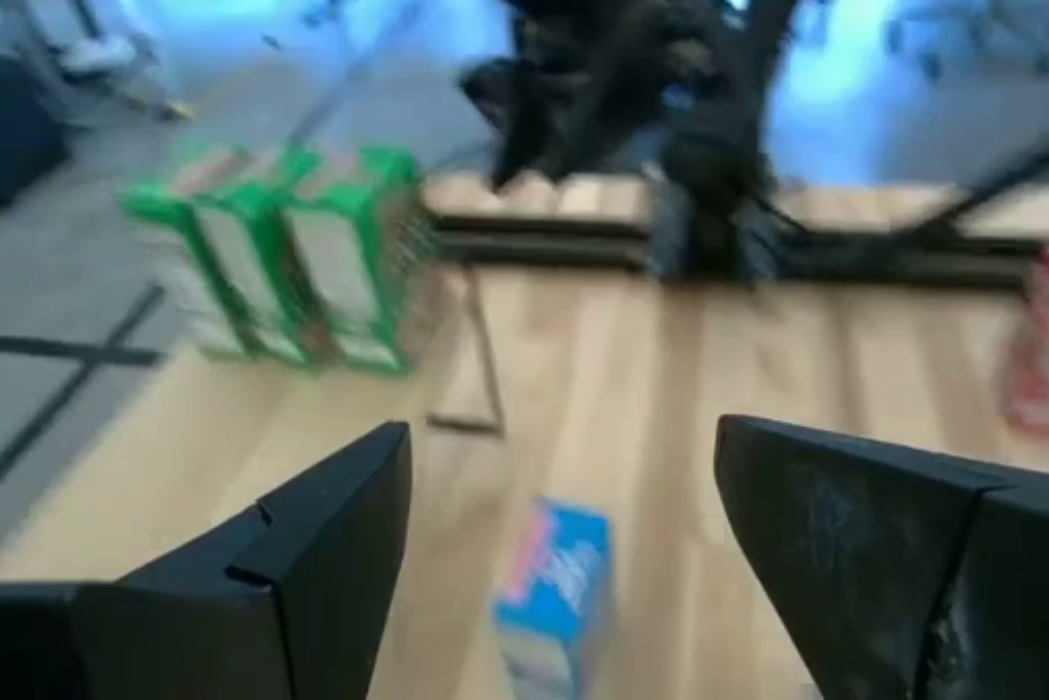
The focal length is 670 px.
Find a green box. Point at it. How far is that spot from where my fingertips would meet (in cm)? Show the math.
Where the fingertips would meet: pixel (560, 451), depth ≈ 11.0 cm
Green box: pixel (356, 214), depth ≈ 33.8 cm
Forward = object depth − fingertip depth = 33.8 − 11.0 = 22.8 cm
Right of the fingertips ≈ -8.1 cm
Down from the fingertips ≈ -7.9 cm
Total distance = √(forward² + right² + down²) = √(22.8² + (-8.1)² + (-7.9)²) = 25.5 cm
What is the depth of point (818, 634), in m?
0.078
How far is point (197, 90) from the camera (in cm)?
364.8
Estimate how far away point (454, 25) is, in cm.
398.2
